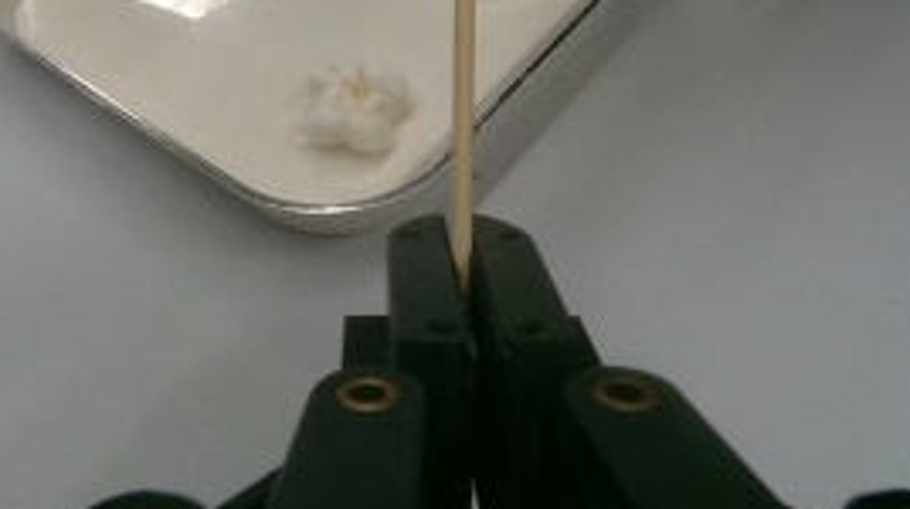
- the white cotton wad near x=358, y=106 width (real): 0.9 inches
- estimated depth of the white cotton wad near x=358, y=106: 6.7 inches
